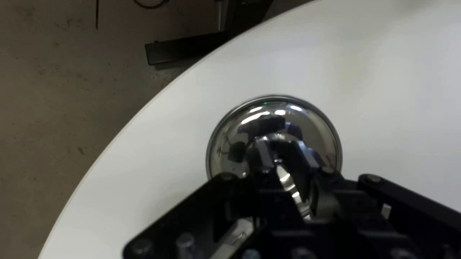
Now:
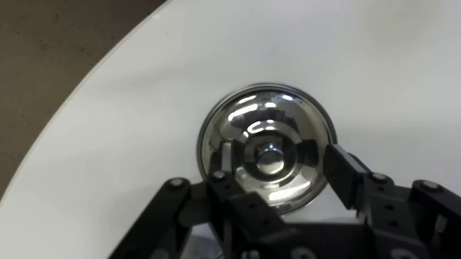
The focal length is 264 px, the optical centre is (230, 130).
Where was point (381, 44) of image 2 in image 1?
[344, 93]
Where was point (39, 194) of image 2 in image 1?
[98, 201]
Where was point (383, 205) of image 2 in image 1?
on the gripper
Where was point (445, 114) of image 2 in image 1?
[388, 139]
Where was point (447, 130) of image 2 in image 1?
[390, 150]
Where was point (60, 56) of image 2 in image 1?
[59, 83]
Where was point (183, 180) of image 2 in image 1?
on the gripper
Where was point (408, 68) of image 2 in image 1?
[362, 109]
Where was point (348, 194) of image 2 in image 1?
on the gripper
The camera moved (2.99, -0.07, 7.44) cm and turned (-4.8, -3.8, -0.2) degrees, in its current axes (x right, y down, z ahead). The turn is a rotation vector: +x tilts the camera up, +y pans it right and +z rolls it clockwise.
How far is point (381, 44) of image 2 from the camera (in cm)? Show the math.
Match in image 1: (344, 93)
Lens distortion: small
Without the rotation = (344, 93) rotated by (4.8, 3.8, 0.2) degrees = (368, 69)
Shift in y = 69 - 44 = 25 px
Pixels from centre = 69 - 130 = -61 px
Depth = (focal length · move down - pixels from centre · move ahead) / shift = (264 · (-0.07) - (-61) · 7.44) / 25 = (-18.48 - (-453.84)) / 25 = 435.36 / 25 = 17.4 cm
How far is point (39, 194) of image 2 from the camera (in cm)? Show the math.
Match in image 1: (98, 201)
Lens distortion: small
Without the rotation = (98, 201) rotated by (4.8, 3.8, 0.2) degrees = (121, 176)
Shift in x = 121 - 39 = 82 px
Pixels from centre = 121 - 230 = -109 px
Depth = (focal length · move right - pixels from centre · move ahead) / shift = (264 · 2.99 - (-109) · 7.44) / 82 = (789.36 - (-810.96)) / 82 = 1600.32 / 82 = 19.5 cm
